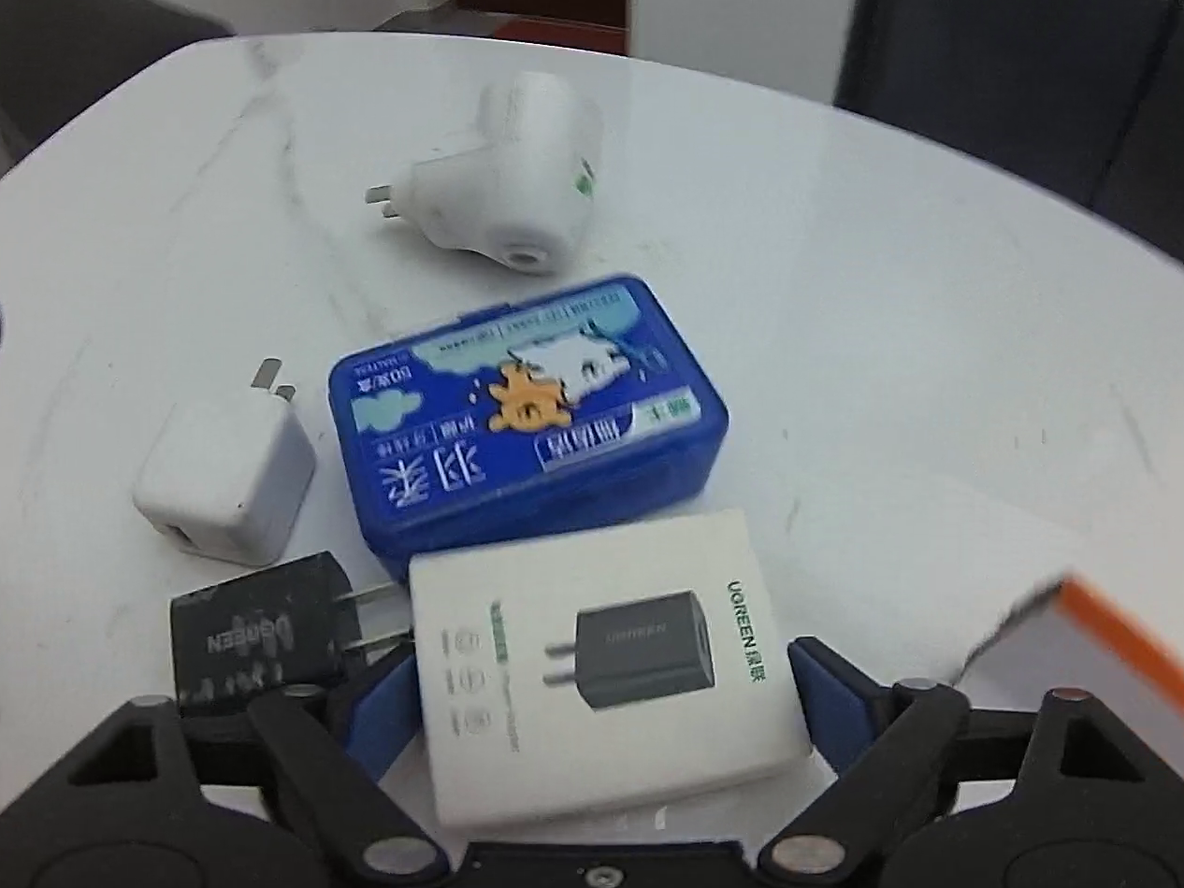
Question: In pixel coordinates where y counts downward from the top row, which of the white cube charger @ (226, 477) or the black charger @ (264, 636) has the larger y value?
Answer: The black charger.

Question: If you rotated this photo by 180 degrees, would the black charger @ (264, 636) be the higher of the two, compared with the white cube charger @ (226, 477)?
Answer: Yes.

